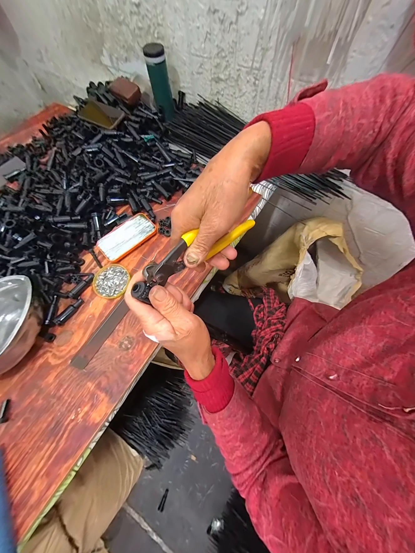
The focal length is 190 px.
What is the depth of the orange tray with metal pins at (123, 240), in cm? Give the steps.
Endpoints: (104, 255), (150, 220)
True size: about 15.1 cm
Apparent size = sqrt((150 - 104)^2 + (255 - 220)^2) = 58 px
Depth = focal length * true size / apparent size = 190 * 15.1 / 58 = 49.5 cm
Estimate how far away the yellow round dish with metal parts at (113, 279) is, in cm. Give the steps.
Endpoints: (92, 281), (129, 281)
True size: about 8.9 cm
Apparent size = 129 - 92 = 37 px
Depth = focal length * true size / apparent size = 190 * 8.9 / 37 = 45.7 cm
